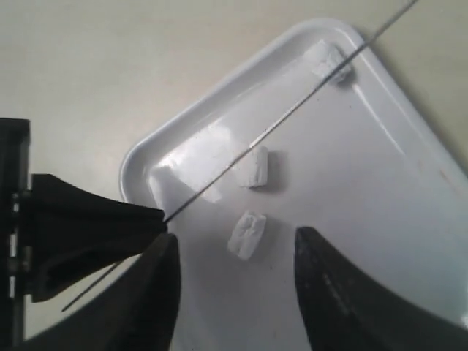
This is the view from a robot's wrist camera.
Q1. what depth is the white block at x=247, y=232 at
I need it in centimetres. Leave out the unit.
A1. 24

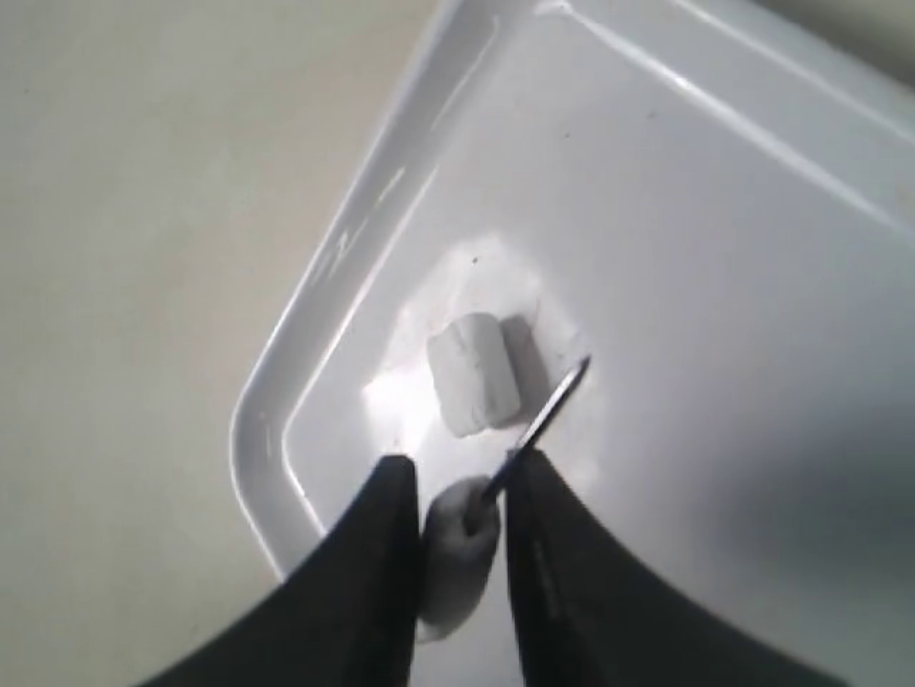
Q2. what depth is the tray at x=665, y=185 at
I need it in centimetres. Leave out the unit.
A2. 15

